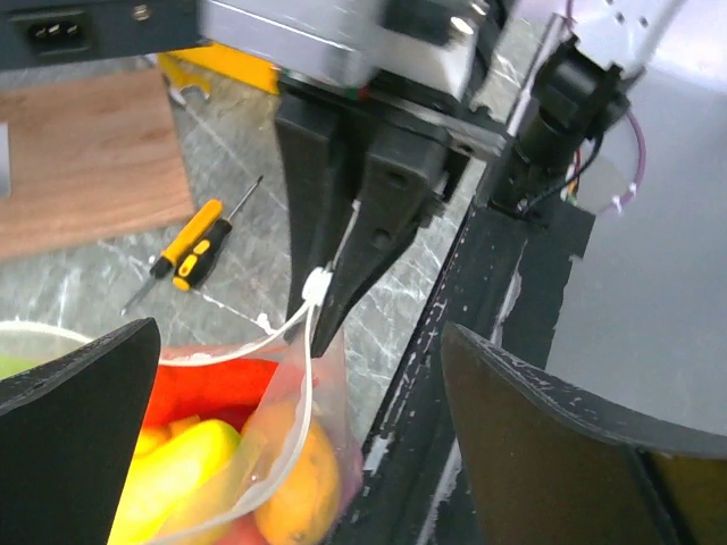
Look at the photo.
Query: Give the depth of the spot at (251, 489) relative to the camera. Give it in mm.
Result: The camera is separated from the spot at (251, 489) by 200 millimetres.
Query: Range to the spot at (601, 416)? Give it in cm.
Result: Looking through the camera, the spot at (601, 416) is about 8.4 centimetres away.
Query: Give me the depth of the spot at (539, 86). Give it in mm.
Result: Along the camera's viewing axis, the spot at (539, 86) is 493 millimetres out.
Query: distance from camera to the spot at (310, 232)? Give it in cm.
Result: From where the picture was taken, the spot at (310, 232) is about 19.6 centimetres away.
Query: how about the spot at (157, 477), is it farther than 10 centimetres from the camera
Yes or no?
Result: Yes.
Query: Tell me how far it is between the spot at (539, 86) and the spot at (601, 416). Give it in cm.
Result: The estimated distance from the spot at (601, 416) to the spot at (539, 86) is 47.5 centimetres.
